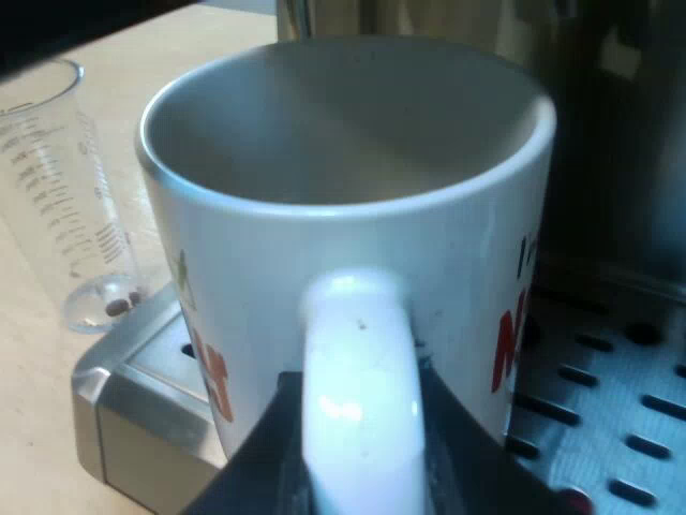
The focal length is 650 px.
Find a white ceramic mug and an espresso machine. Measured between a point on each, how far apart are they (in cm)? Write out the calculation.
White ceramic mug: at (346, 187), depth ≈ 18.2 cm
Espresso machine: at (596, 442), depth ≈ 17.7 cm
Gap in the image plane ≈ 9.7 cm
Depth gap = 18.2 - 17.7 = 0.5 cm
Distance = √(gap in the image plane² + depth gap²) = √(9.7² + 0.5²) = 9.7 cm
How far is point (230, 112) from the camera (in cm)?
15.8
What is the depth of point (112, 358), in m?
0.214
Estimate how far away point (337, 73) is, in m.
0.166
